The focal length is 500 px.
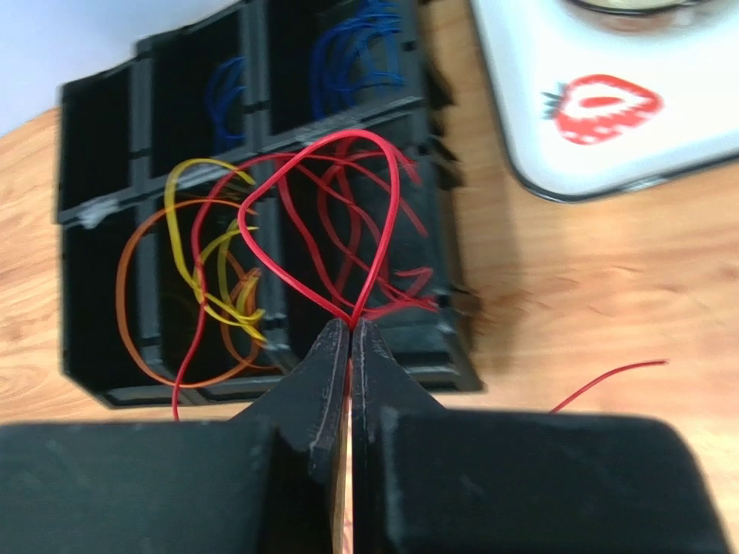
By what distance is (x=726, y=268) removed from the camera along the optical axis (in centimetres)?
28.4

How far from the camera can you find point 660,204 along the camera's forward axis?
302mm

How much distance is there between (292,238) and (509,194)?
0.496ft

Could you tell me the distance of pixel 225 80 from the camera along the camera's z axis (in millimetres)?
464

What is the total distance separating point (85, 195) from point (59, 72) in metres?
0.193

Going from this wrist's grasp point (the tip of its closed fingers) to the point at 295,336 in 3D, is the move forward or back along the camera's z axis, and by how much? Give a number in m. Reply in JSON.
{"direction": "forward", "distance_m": 0.173}

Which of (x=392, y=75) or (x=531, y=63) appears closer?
(x=531, y=63)

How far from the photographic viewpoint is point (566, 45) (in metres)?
0.329

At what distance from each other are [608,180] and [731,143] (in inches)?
2.51

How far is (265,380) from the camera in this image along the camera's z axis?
366 millimetres

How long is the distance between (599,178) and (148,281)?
0.328 m

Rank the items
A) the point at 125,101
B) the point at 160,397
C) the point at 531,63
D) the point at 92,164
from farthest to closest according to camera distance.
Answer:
the point at 125,101, the point at 92,164, the point at 160,397, the point at 531,63

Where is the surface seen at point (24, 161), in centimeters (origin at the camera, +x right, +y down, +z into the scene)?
(-45.3, -15.1, 62.7)

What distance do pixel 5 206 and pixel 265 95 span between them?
1.693 feet

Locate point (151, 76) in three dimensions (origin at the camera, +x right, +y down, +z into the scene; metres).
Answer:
(-0.183, -0.168, 0.406)

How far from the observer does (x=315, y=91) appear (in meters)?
0.396

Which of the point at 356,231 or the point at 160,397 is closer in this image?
the point at 356,231

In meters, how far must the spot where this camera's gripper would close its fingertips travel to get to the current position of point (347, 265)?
0.233

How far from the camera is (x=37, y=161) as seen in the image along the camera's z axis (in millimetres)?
614

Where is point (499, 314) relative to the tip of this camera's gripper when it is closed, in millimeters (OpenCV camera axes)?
(95, 9, 190)

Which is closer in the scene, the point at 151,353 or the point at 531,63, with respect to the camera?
the point at 531,63

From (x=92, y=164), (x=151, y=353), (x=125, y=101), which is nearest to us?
(x=151, y=353)

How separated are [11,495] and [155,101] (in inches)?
17.15

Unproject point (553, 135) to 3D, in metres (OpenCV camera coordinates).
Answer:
(0.120, -0.093, 0.328)

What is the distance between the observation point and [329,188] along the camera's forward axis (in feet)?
1.208

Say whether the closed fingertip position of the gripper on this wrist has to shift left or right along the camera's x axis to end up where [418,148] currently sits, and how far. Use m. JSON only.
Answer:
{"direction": "right", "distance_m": 0.035}

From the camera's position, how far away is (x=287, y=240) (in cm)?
33.2
